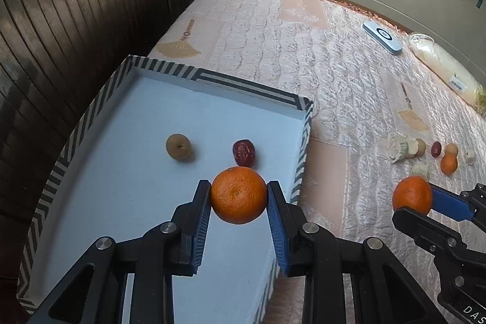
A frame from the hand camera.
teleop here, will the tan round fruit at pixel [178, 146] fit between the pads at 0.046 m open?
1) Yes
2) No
1) Yes
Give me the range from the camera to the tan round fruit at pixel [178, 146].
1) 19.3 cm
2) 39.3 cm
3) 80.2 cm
1) 19.3 cm
